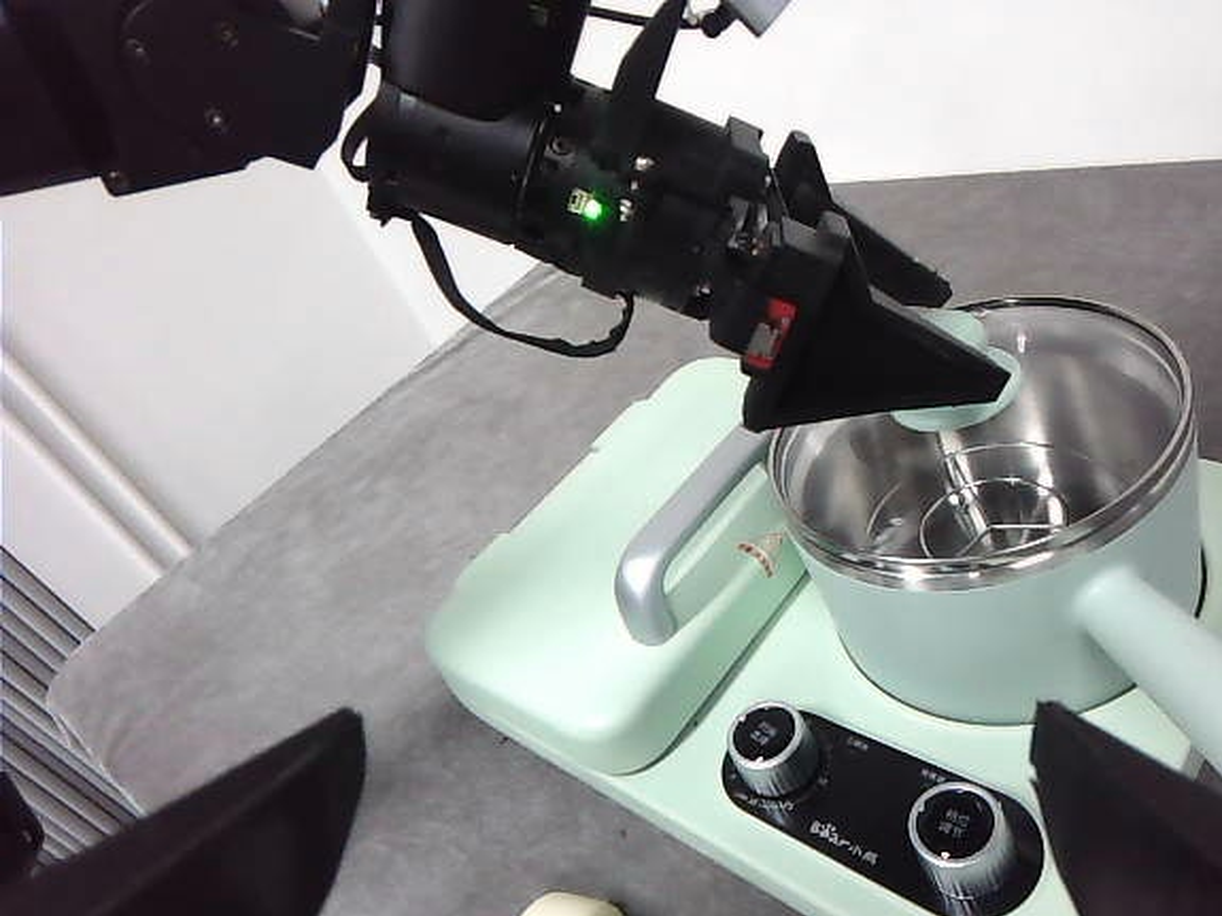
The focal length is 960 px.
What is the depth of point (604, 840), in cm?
47.1
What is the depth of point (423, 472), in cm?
82.0
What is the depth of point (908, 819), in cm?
35.2
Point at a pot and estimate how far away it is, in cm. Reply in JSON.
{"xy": [1004, 562], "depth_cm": 31.3}
